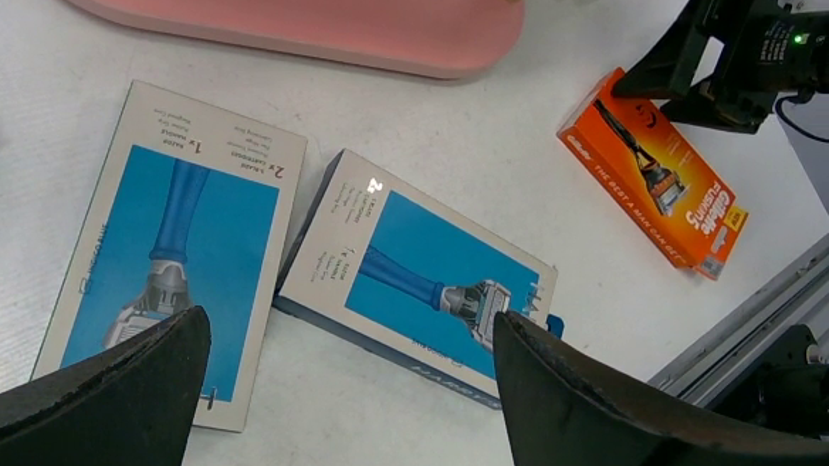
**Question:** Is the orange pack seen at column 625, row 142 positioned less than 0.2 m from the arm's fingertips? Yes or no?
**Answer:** no

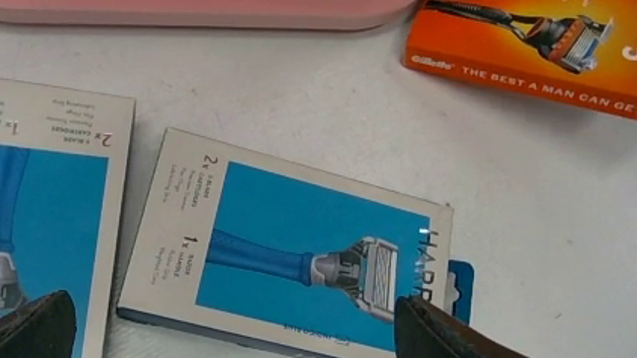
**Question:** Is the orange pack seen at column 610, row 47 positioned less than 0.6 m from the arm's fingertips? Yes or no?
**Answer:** yes

